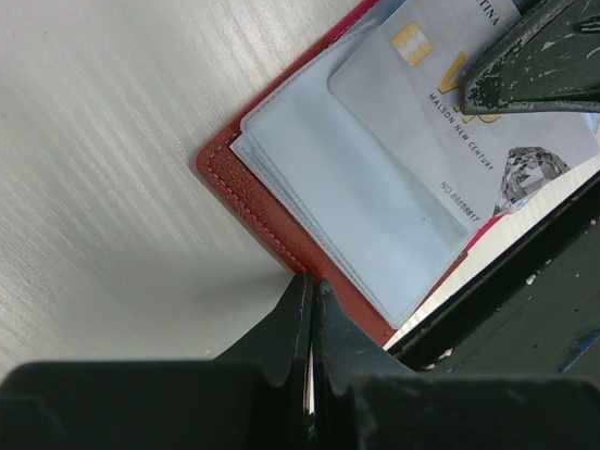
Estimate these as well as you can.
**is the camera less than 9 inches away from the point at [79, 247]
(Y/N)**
Y

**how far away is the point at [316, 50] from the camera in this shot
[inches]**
5.3 inches

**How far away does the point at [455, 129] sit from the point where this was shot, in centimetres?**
14.4 centimetres

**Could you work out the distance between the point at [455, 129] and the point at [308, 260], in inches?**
2.7 inches

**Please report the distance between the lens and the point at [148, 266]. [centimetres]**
12.9 centimetres

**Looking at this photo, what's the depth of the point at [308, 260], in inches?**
5.8 inches

